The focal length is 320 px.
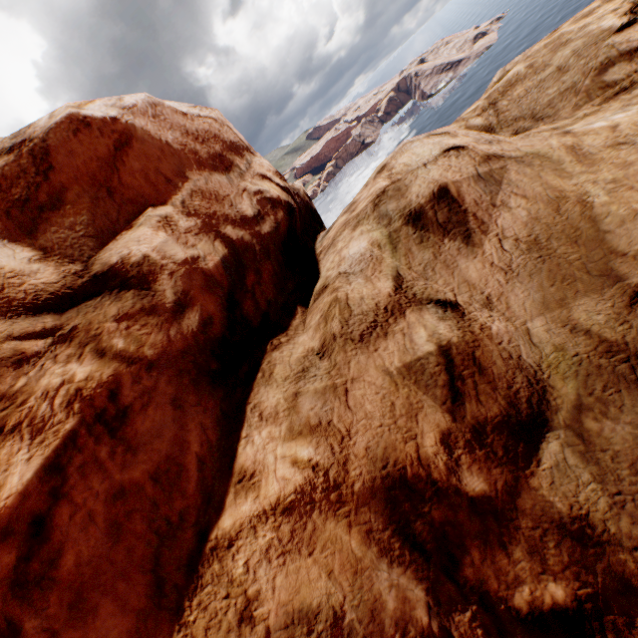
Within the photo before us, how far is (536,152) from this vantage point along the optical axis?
13.1 ft

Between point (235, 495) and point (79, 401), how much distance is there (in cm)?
143

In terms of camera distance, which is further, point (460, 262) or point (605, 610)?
point (460, 262)

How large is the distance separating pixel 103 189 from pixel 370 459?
4.02m

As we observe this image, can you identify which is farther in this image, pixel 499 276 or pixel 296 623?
pixel 499 276

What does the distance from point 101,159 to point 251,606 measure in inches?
180

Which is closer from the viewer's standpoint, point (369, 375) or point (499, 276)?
point (369, 375)

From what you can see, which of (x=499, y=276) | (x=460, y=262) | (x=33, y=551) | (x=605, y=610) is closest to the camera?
(x=33, y=551)

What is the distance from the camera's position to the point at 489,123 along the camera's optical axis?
6.20m

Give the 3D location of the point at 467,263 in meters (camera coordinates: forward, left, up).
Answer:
(3.72, -1.73, 0.65)

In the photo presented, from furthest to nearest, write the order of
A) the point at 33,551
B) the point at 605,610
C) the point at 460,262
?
the point at 460,262 → the point at 605,610 → the point at 33,551

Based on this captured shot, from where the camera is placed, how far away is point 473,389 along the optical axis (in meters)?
2.93

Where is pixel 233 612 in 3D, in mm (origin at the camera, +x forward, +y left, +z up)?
(2195, 587, -2020)

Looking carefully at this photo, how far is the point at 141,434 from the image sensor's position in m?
2.55

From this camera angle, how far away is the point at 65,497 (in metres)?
2.19

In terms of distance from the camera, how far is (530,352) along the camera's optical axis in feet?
10.2

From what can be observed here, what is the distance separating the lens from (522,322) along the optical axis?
323 cm

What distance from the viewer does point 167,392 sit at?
270 centimetres

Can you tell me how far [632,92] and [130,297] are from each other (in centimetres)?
653

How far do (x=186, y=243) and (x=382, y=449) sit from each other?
2859 millimetres

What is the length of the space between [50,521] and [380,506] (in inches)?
92.2

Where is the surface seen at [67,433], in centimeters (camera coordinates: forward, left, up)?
(228, 180, -81)

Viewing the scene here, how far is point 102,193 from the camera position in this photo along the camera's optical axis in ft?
11.8
